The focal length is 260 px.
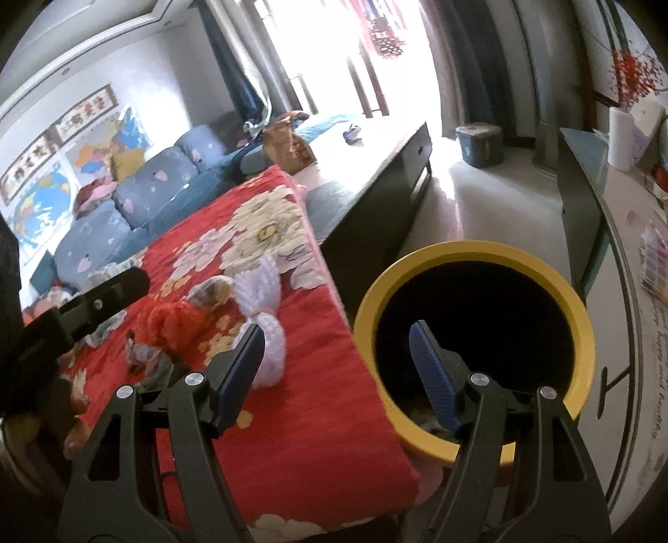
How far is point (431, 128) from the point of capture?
1.84 m

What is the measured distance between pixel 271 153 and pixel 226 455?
44.19 inches

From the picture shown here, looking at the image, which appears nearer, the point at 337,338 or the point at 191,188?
the point at 337,338

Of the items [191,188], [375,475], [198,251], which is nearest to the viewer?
[375,475]

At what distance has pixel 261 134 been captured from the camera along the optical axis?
86.20 inches

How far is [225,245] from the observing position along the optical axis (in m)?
0.43

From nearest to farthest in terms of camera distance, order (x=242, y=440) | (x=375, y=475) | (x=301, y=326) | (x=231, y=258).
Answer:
(x=375, y=475), (x=242, y=440), (x=301, y=326), (x=231, y=258)

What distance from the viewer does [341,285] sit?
28.30 inches

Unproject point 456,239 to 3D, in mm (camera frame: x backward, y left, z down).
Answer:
(-1066, -556, -119)

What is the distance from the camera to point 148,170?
2.07m

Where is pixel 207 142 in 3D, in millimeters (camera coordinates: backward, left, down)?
(-2483, 1456, -1428)

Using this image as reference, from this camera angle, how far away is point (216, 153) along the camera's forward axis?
100.73 inches

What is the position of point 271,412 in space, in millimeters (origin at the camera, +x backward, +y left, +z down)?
(-178, 50, 117)

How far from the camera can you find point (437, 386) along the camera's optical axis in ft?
0.26

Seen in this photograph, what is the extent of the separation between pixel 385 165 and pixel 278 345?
81.3 centimetres

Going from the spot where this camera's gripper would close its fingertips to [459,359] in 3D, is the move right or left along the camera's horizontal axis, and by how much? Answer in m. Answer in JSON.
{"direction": "right", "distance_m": 0.046}

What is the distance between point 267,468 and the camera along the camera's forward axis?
14.0 centimetres

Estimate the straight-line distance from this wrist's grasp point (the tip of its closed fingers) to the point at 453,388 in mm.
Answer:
70

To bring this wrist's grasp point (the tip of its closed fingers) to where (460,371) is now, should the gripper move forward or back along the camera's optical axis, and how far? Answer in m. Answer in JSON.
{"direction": "back", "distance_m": 0.052}

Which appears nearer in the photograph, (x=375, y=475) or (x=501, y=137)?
(x=375, y=475)

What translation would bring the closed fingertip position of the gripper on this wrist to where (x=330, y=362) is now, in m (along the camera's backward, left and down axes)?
(-0.069, 0.003, 0.042)

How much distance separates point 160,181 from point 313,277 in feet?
8.89

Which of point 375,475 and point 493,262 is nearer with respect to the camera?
point 375,475

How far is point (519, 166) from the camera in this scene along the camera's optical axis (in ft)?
4.20

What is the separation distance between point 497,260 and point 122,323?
66.5 cm

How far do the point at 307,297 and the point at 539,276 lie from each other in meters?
0.29

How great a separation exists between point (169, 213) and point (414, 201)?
1828mm
